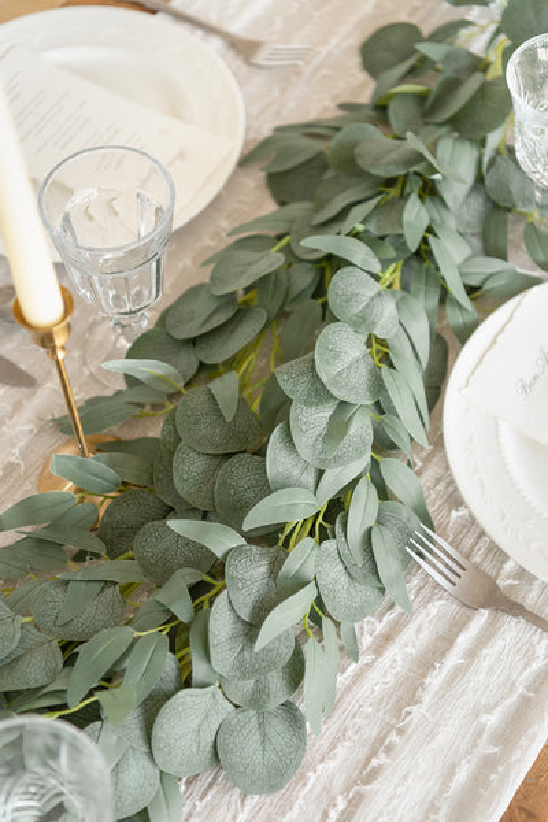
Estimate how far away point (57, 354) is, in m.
0.519
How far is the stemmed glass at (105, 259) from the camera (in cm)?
57.4
